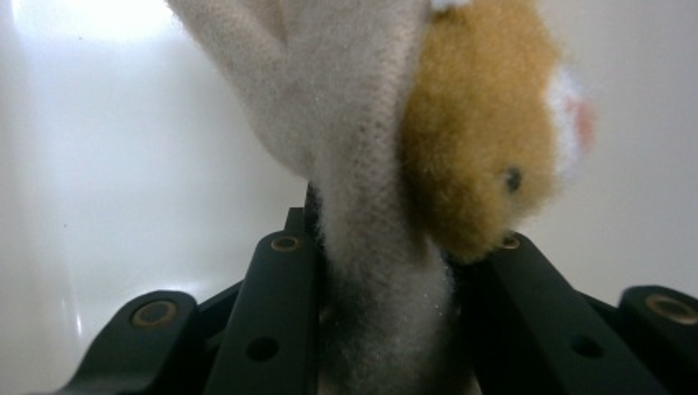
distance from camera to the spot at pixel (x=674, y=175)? Approximately 23.4 centimetres.
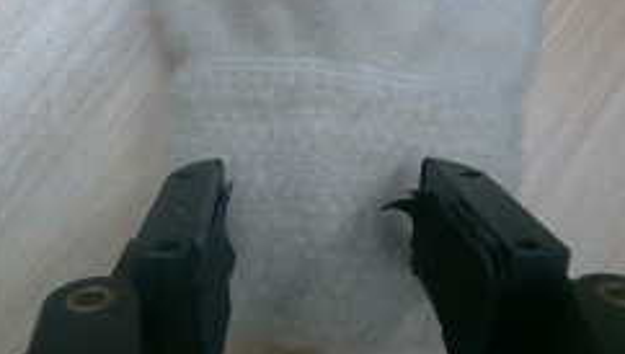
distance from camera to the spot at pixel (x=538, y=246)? Approximately 7.6 centimetres.
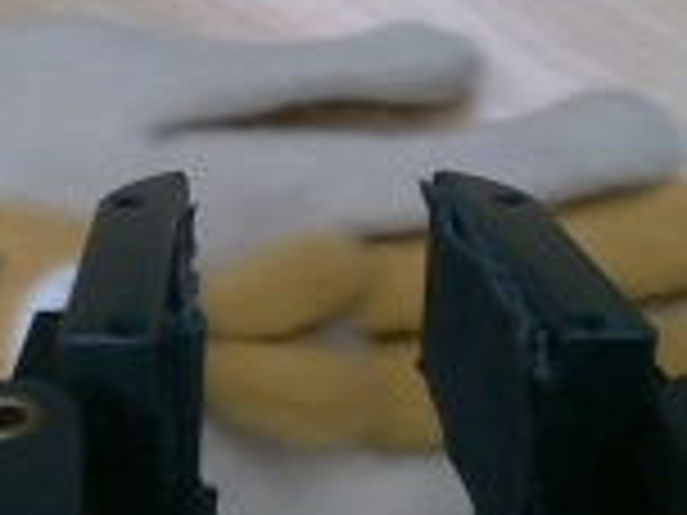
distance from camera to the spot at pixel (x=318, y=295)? Approximately 16.2 centimetres.
